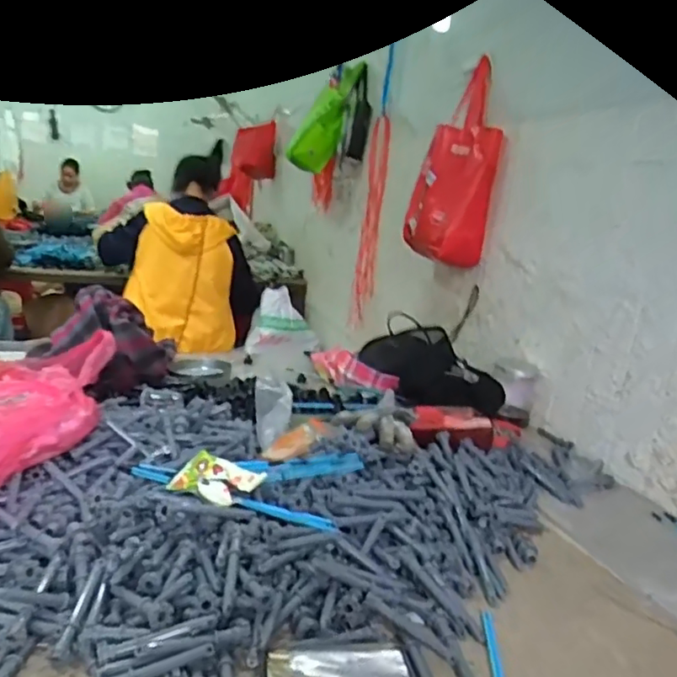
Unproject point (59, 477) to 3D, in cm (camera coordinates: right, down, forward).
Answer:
(-32.1, 15.9, 66.7)

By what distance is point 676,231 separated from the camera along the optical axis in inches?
32.92

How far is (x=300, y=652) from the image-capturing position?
520 millimetres

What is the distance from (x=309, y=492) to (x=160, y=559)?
0.611 feet

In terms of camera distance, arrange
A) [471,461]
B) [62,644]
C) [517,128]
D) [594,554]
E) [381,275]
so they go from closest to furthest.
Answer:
1. [62,644]
2. [594,554]
3. [471,461]
4. [517,128]
5. [381,275]

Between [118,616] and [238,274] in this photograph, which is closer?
[118,616]

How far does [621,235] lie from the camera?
92.5 centimetres

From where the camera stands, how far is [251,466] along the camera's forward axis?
0.733 m

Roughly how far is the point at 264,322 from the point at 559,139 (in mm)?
1333

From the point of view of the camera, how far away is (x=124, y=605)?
1.783ft

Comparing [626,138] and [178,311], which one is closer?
[626,138]

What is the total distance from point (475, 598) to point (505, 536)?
4.78 inches

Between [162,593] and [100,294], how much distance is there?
2.042 feet

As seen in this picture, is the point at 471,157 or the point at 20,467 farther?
the point at 471,157

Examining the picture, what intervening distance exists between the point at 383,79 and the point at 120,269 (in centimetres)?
122.5

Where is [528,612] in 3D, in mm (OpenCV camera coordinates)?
(199, 287, 607)

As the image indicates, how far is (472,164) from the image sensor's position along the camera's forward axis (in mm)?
1234

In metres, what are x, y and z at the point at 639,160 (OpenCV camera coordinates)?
(0.463, -0.274, 0.892)

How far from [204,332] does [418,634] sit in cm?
169.2

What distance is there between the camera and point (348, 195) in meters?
2.122

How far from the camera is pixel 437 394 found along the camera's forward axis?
1.073m

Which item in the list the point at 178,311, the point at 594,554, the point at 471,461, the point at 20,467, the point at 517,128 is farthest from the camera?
the point at 178,311

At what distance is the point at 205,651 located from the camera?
1.608 feet
